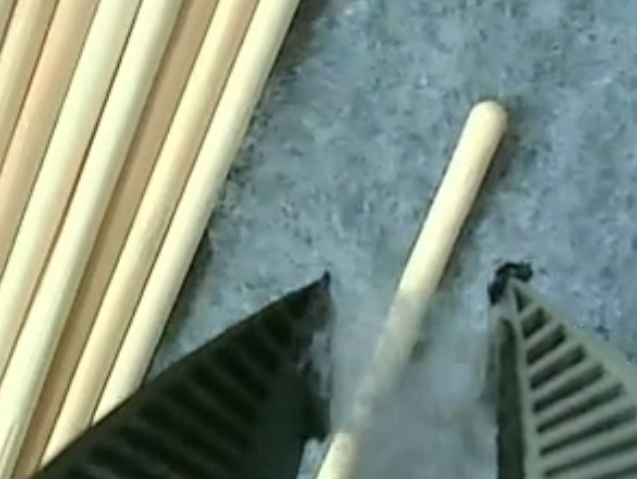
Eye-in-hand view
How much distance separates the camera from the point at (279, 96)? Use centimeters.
Approximately 15.2 cm
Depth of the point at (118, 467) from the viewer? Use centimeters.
Approximately 9.9 cm
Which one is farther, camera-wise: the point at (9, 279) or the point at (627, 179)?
The point at (9, 279)
